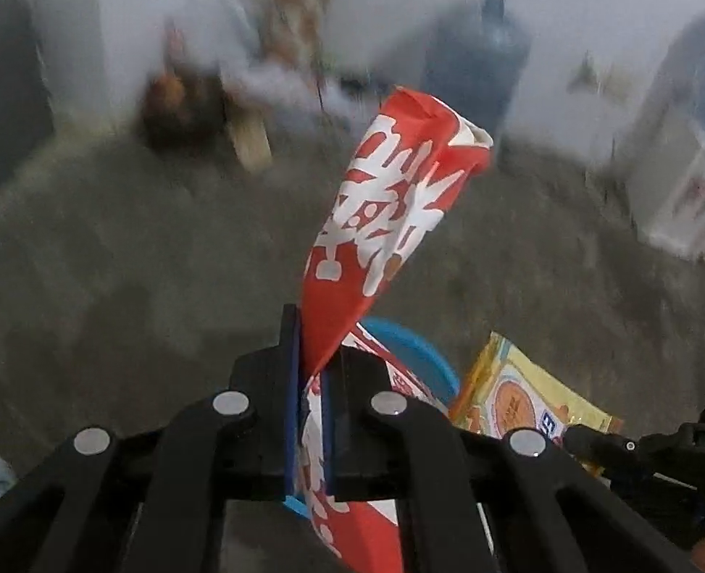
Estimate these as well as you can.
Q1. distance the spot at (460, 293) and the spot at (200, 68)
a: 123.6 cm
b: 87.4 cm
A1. b

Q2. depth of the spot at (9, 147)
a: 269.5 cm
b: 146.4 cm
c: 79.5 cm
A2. c

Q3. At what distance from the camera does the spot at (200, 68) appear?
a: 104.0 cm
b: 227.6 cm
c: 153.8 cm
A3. a

